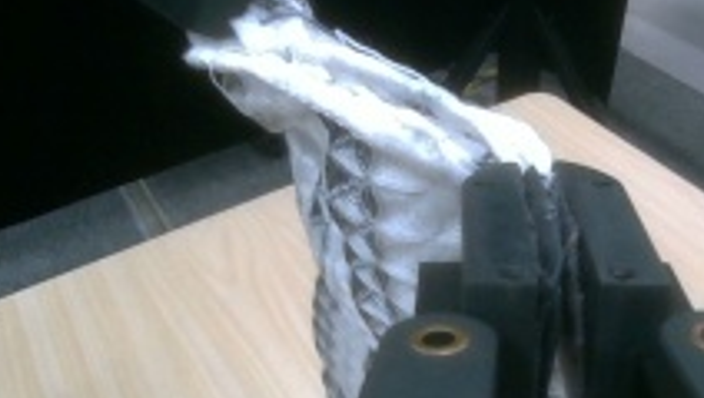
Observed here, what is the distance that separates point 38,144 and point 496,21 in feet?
3.090

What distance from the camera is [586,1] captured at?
1.453 m

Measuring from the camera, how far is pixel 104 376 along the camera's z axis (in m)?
0.483

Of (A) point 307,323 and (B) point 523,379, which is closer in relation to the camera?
(B) point 523,379

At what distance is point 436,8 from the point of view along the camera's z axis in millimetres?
1505

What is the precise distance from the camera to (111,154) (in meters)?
1.480

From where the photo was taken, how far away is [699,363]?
61mm

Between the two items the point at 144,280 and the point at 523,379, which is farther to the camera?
the point at 144,280

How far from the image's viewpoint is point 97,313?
20.68 inches

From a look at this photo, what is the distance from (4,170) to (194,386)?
1.087 metres

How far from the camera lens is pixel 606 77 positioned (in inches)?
59.73

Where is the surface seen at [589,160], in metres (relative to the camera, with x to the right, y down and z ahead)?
(0.205, -0.033, 0.597)

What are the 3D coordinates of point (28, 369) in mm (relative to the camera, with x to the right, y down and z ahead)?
(-200, 107, 493)

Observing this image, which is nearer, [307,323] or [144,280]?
[307,323]

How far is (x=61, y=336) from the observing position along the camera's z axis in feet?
1.677

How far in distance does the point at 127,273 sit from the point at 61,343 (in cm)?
6.6

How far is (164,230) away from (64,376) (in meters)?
1.075

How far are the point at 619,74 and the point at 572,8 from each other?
454mm

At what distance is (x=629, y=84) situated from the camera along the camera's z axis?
1.820 metres

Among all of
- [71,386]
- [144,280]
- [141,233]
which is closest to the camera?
[71,386]

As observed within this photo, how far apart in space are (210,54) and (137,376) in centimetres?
36.1

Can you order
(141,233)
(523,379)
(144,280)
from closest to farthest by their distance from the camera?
(523,379) < (144,280) < (141,233)

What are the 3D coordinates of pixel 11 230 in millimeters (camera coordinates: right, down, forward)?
(-680, 62, 1593)
